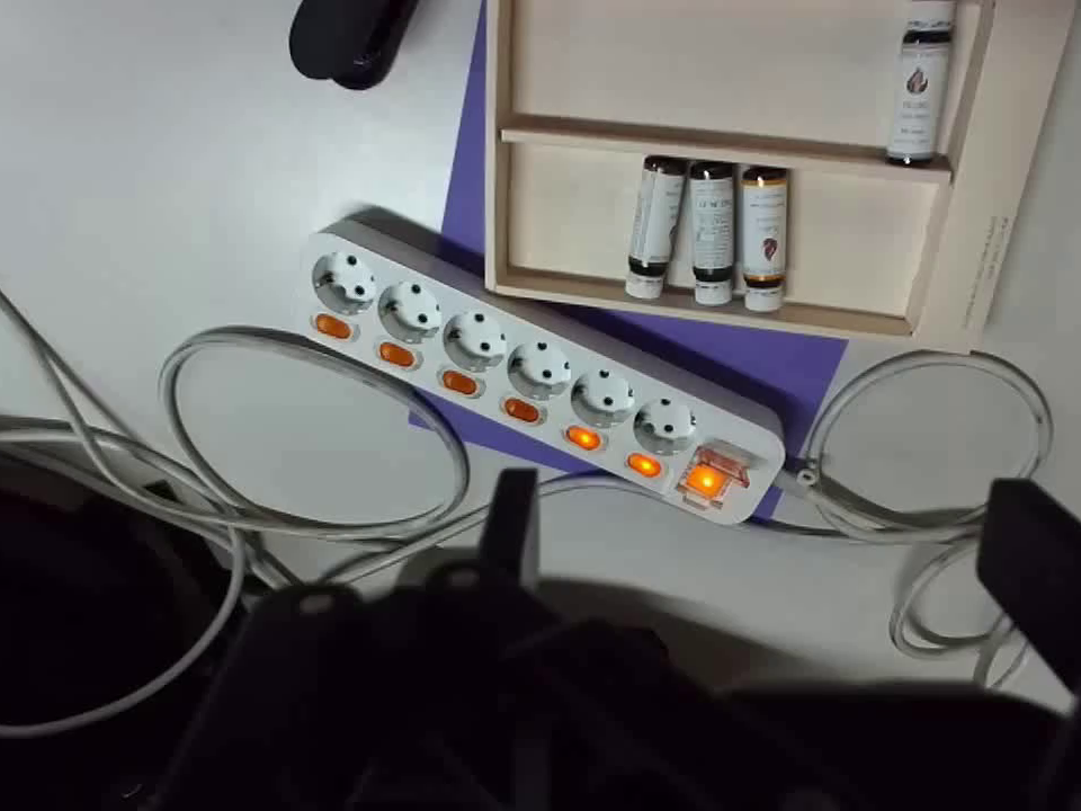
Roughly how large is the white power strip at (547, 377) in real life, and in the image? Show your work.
Physical size: about 30.7 cm
Edge pixels: (301, 265), (773, 480)
Size in pixels = sqrt((773 - 301)^2 + (480 - 265)^2) = 519 px
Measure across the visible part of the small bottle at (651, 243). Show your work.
Physical size: about 7.9 cm
Edge pixels: (643, 297), (666, 157)
Size in pixels = sqrt((666 - 643)^2 + (297 - 157)^2) = 142 px
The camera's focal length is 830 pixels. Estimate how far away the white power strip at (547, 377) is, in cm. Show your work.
Distance from the camera = focal length * physical size / size in pixels = 830 * 30.7 / 519 = 49.1 cm
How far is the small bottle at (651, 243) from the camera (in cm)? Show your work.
Distance from the camera = focal length * physical size / size in pixels = 830 * 7.9 / 142 = 46.2 cm
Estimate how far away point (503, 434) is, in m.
0.554
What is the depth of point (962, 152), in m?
0.433
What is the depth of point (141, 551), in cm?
58.7
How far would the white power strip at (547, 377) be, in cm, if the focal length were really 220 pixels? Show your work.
Distance from the camera = focal length * physical size / size in pixels = 220 * 30.7 / 519 = 13.0 cm
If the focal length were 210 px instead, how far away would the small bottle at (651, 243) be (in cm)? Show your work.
Distance from the camera = focal length * physical size / size in pixels = 210 * 7.9 / 142 = 11.7 cm
